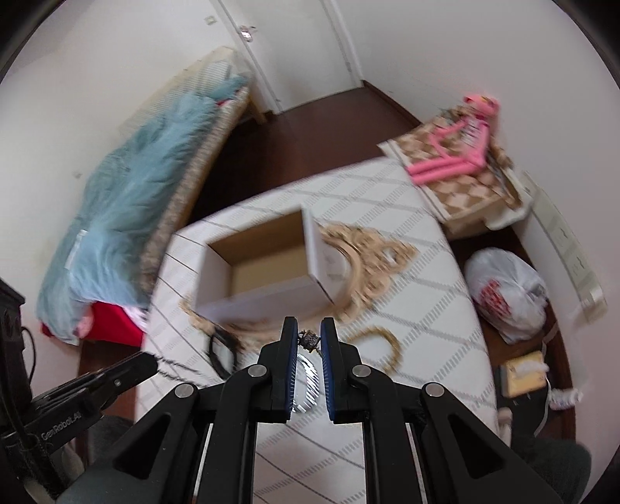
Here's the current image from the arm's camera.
Query: Of two statements, 'the pink plush toy is left of the centre' and 'the pink plush toy is right of the centre', which is false, the second or the first?
Result: the first
Query: Moving the pink plush toy the greatest distance sideways to touch a side border, which border, right or left, would it touch?
Result: left
